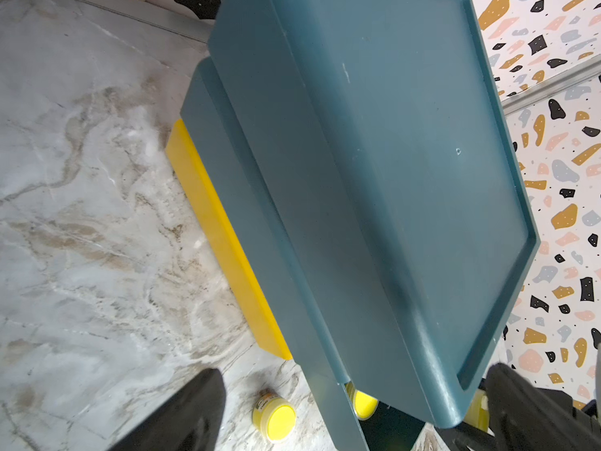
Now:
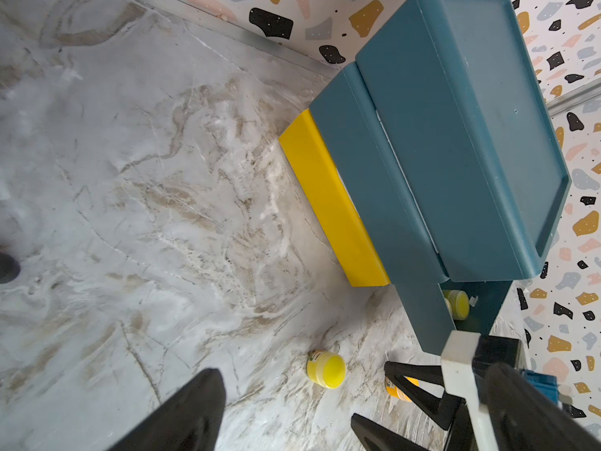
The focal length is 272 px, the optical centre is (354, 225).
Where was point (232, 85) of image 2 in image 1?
[151, 84]
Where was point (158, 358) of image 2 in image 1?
[60, 436]
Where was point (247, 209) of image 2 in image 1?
[176, 238]
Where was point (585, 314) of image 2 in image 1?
[560, 307]
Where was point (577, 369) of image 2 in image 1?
[552, 361]
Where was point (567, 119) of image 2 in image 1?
[548, 107]
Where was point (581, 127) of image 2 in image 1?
[562, 115]
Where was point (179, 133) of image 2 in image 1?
[76, 152]
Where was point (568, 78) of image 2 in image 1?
[550, 63]
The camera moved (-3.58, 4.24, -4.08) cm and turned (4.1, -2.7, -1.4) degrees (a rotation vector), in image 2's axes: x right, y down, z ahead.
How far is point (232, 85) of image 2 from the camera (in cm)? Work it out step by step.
Match in image 1: (151, 84)
Lens distortion: small, but non-square pixels can throw off triangulation
Depth ≈ 31.6 cm
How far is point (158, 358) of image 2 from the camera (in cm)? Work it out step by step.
Match in image 1: (60, 436)
Lens distortion: small, but non-square pixels can throw off triangulation
Depth ≈ 23.2 cm
